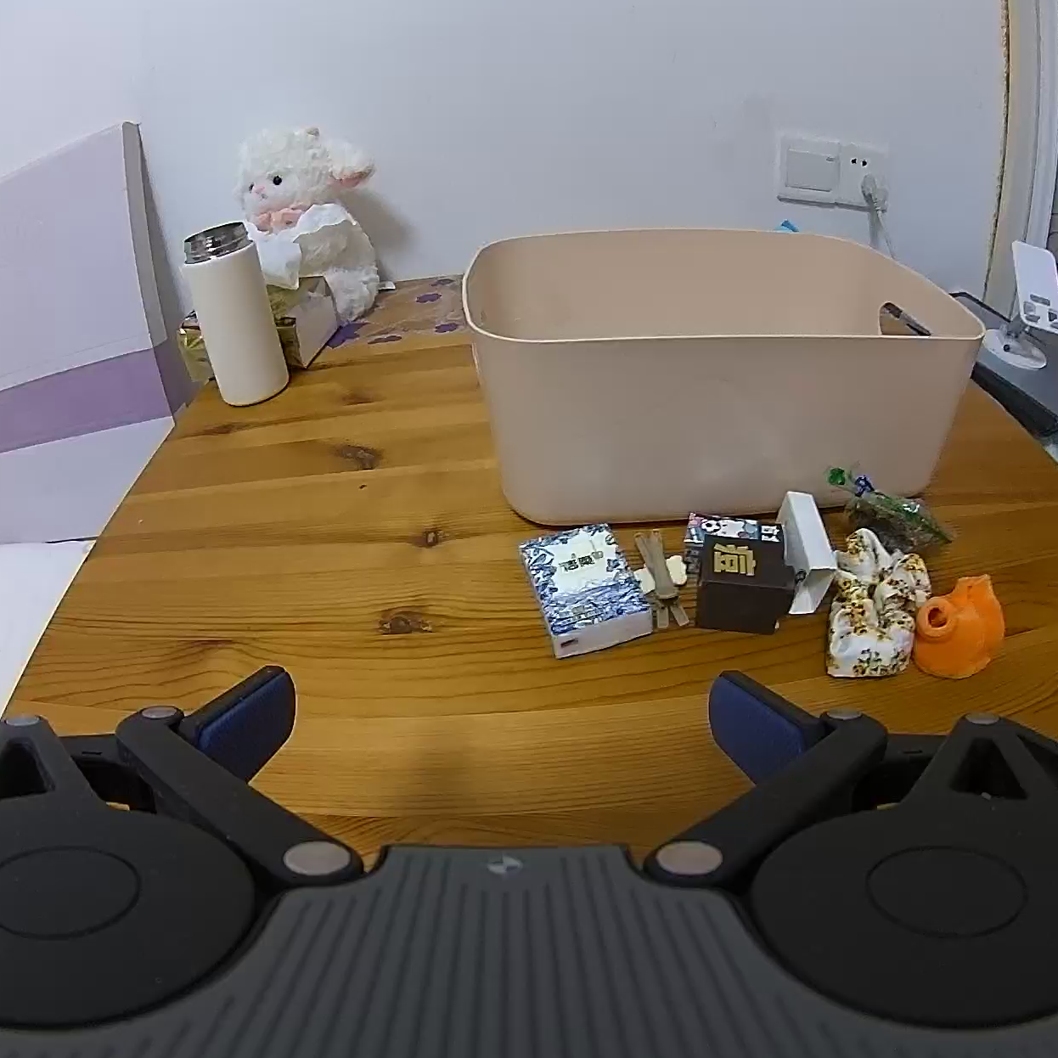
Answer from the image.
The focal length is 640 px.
Spin the picture half a turn in its own plane. Which side of the floral scrunchie is the white flask on then, left or right? Return JSON.

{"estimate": "right"}

Should a gripper that must stay clear of the orange plush toy avoid moving left from the blue-white tissue pack, as seen by the camera? Return JSON.

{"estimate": "no"}

Copying the photo's arrangement of the orange plush toy and the blue-white tissue pack onto a shelf, which side would the orange plush toy occupy, left or right? Return JSON.

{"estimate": "right"}

Suppose both were swapped for identical balls at the same spots. Which ball would appear larger, the green packet near x=893, y=512 or the plush lamb? Return JSON.

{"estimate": "the green packet"}

To slide the green packet near x=893, y=512 to the nearest side edge of the photo, which way should it move, left or right? Return JSON.

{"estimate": "right"}

If you index the photo as a matrix with rows counted from the top, does the blue-white tissue pack sit in an earlier row than the plush lamb? Return JSON.

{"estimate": "no"}

